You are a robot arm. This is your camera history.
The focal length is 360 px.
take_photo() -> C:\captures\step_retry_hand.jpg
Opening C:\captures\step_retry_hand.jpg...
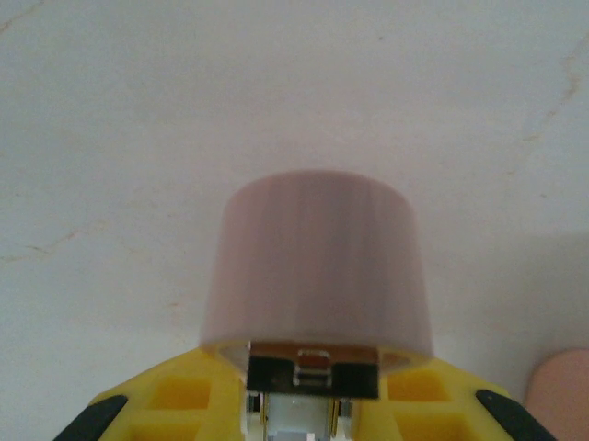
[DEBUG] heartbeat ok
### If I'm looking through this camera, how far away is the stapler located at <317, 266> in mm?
63mm.

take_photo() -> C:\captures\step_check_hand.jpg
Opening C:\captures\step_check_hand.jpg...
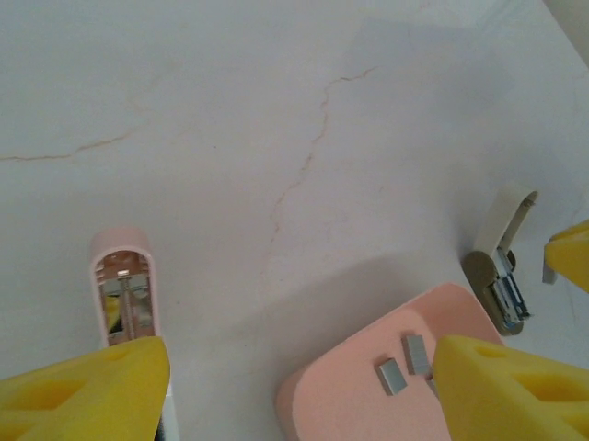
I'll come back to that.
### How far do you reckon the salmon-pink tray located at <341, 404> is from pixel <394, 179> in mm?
169mm.

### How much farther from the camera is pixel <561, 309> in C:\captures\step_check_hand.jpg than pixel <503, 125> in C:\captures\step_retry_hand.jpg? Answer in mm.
186mm.

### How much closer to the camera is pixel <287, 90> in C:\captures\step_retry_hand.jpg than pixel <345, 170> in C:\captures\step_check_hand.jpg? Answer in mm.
155mm.

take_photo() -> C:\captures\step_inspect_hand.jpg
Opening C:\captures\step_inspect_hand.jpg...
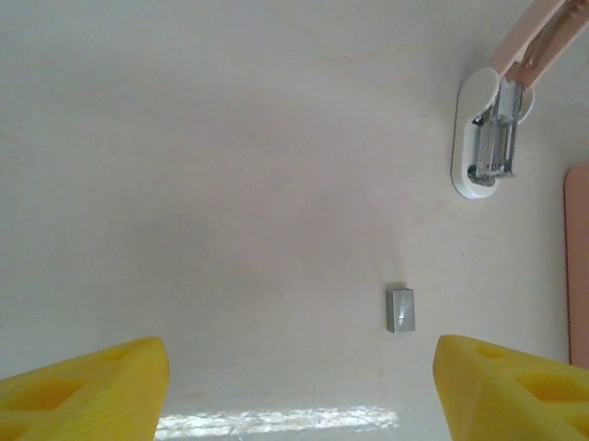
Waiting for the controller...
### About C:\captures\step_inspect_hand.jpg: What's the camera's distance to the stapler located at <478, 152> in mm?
189mm.

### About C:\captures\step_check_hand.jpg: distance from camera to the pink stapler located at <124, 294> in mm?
142mm.

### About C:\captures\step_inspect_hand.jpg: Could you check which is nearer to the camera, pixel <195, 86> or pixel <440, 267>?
Pixel <195, 86>.

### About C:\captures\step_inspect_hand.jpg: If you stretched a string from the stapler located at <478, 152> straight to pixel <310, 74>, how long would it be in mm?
97mm.

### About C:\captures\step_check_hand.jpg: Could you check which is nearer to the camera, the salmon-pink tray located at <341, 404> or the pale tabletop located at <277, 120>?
The salmon-pink tray.

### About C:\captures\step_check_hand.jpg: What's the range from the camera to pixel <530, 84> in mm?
438mm.

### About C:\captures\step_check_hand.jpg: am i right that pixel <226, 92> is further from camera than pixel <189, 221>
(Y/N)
Y.

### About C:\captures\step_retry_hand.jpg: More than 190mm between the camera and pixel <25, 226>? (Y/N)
N.

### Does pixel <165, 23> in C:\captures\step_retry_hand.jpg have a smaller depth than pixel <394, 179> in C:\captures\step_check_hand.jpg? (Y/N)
Y.

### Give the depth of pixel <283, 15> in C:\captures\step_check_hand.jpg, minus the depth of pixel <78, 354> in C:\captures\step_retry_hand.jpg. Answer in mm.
193mm.

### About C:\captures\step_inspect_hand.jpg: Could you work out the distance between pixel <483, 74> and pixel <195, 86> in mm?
145mm.

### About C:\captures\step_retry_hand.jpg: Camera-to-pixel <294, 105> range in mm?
116mm.

